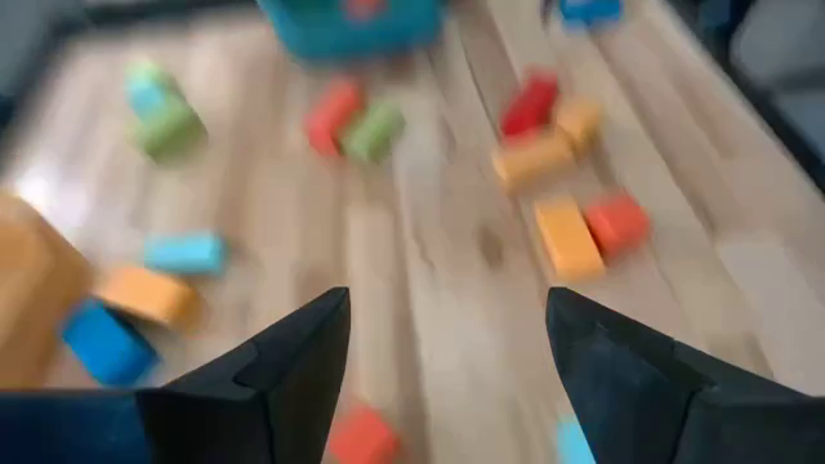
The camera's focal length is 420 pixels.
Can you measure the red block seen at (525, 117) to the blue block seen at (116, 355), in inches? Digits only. 13.5
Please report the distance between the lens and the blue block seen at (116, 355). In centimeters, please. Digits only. 27.0
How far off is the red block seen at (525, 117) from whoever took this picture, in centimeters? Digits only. 34.5
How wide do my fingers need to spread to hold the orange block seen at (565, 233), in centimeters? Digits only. 3.1
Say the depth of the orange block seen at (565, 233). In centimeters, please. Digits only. 29.9
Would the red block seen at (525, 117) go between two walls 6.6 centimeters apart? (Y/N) Y.
